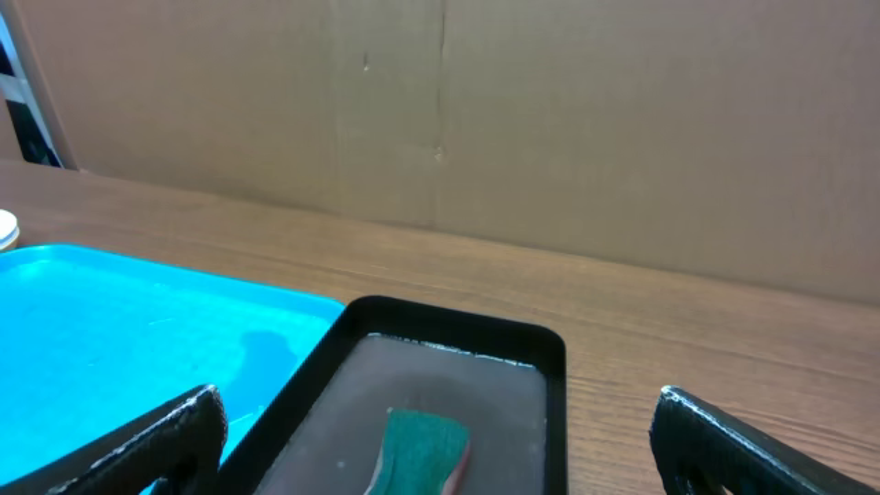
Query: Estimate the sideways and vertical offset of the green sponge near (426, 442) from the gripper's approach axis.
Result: 7mm left / 173mm down.
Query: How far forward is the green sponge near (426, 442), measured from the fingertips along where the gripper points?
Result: Approximately 145mm.
